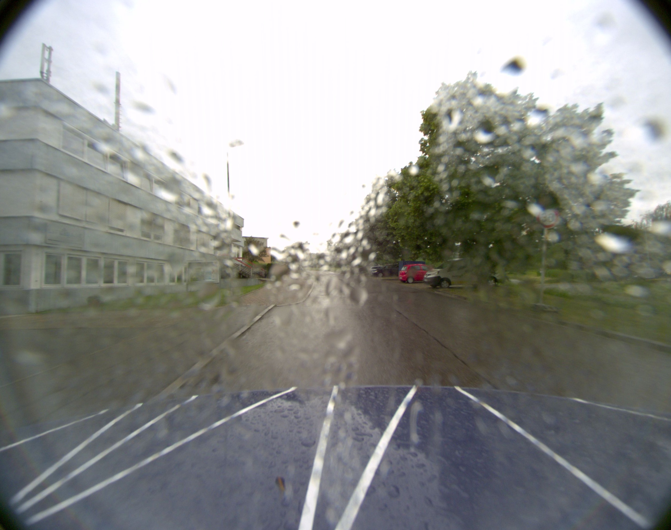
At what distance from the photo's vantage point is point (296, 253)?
51.8m

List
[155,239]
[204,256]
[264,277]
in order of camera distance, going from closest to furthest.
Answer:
[155,239] → [204,256] → [264,277]

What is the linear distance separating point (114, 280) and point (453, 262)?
2010cm

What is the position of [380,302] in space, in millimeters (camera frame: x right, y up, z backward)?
(2020, -1600, -10821)

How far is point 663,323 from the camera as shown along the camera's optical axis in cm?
618

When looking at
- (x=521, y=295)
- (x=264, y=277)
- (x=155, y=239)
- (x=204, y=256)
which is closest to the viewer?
(x=521, y=295)

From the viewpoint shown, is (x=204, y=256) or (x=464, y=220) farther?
(x=204, y=256)

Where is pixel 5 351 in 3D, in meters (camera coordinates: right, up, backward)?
(-6.46, -1.64, -4.59)

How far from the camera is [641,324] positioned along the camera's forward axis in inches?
234

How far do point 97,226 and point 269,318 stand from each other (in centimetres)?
1254

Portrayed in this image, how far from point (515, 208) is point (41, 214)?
19.3m

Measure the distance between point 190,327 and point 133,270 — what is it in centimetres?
1226

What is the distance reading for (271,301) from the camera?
453 inches

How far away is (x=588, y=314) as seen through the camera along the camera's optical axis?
704 centimetres

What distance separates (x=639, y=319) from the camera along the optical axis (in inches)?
254

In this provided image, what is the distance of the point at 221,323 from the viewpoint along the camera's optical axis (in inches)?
281

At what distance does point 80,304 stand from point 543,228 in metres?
19.3

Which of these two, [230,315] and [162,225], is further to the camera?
[162,225]

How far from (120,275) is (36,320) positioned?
607cm

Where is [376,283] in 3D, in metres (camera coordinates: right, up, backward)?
(3.50, -1.43, -21.08)

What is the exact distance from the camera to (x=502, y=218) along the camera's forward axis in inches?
342

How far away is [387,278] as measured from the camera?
1023 inches

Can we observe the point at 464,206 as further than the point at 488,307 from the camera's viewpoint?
Yes
